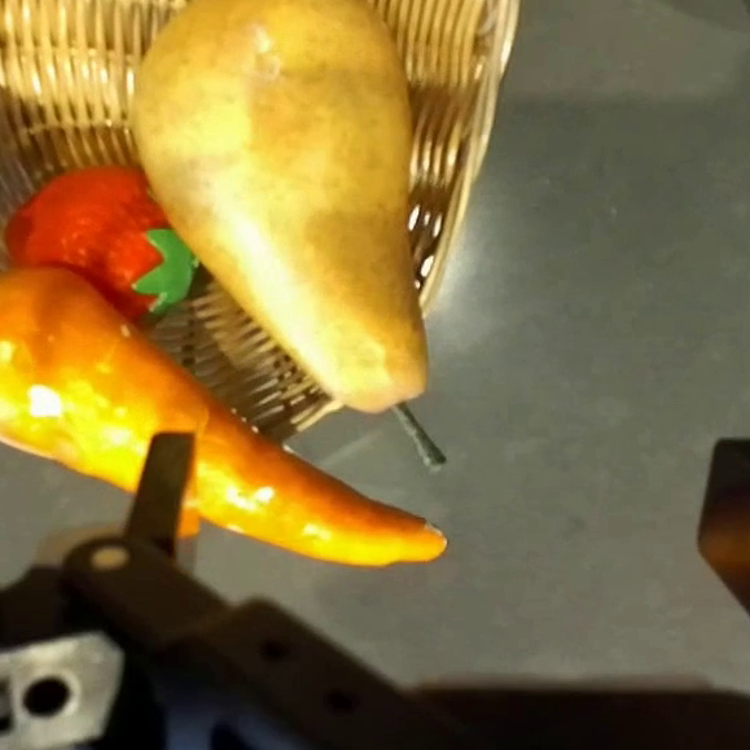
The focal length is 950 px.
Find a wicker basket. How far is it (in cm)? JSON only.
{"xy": [486, 100], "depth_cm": 21.3}
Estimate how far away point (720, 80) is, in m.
0.276
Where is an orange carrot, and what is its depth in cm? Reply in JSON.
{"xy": [73, 386], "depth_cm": 20.7}
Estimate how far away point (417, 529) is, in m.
0.243
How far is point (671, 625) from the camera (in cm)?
39.3
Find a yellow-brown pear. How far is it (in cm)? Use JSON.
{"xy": [266, 127], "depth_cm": 19.4}
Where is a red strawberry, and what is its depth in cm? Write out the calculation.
Position in the image: (86, 226)
Endpoints: (33, 196), (199, 274)
Apparent span = sqrt((199 - 33)^2 + (274 - 196)^2) = 183 px
True span ≈ 4.6 cm
Depth = focal length * true span / apparent span = 950 * 4.6 / 183 = 23.9 cm
